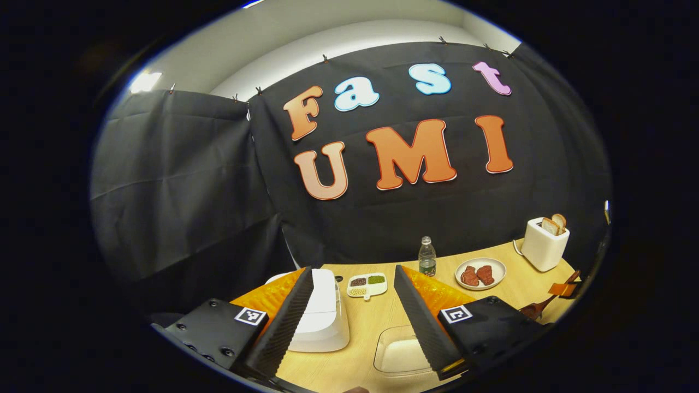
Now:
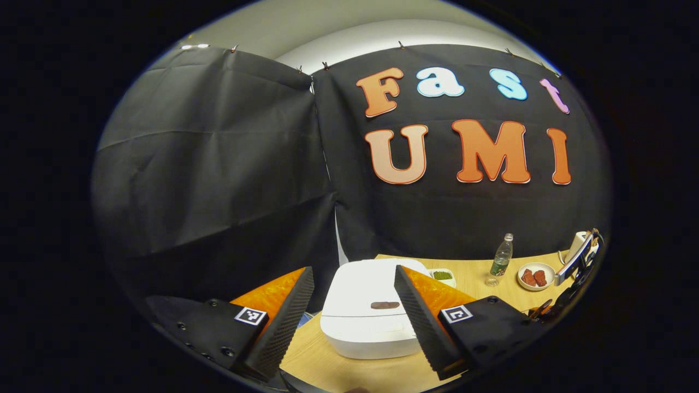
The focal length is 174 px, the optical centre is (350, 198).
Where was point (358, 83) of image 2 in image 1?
[284, 107]
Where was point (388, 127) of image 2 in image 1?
[311, 148]
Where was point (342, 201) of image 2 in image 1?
[287, 220]
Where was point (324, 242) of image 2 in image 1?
[276, 258]
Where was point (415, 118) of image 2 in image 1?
[334, 135]
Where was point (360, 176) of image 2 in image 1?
[299, 194]
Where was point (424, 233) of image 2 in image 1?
[361, 241]
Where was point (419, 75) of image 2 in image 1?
[337, 90]
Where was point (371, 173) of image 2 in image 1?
[305, 192]
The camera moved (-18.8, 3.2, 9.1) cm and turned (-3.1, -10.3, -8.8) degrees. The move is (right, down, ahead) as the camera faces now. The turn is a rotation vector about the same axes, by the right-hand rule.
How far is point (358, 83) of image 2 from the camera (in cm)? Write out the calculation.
Same point in image 1: (284, 107)
Lens distortion: too large to triangulate
Depth ≈ 81.8 cm
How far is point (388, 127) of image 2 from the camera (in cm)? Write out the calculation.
Same point in image 1: (311, 148)
Lens distortion: too large to triangulate
Depth ≈ 79.6 cm
